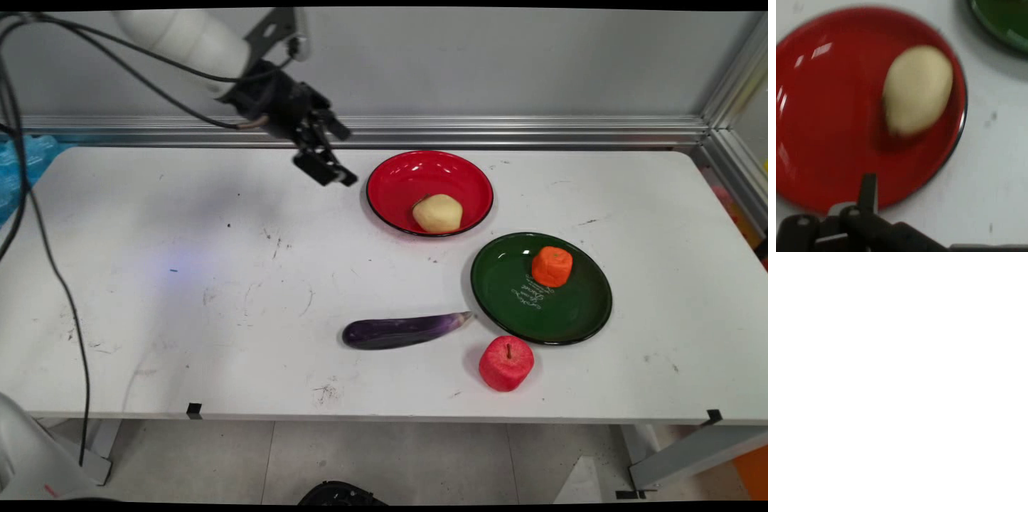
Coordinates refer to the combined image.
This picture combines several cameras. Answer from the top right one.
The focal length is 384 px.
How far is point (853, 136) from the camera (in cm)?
43.1
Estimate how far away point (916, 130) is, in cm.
39.7
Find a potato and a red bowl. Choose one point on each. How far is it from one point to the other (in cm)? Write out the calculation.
Potato: pixel (917, 90), depth ≈ 38.1 cm
Red bowl: pixel (814, 109), depth ≈ 45.0 cm
Gap in the image plane ≈ 11.9 cm
Depth gap = 45.0 - 38.1 = 6.9 cm
Straight-line distance = √(gap in the image plane² + depth gap²) = √(11.9² + 6.9²) = 13.8 cm
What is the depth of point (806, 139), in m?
0.435
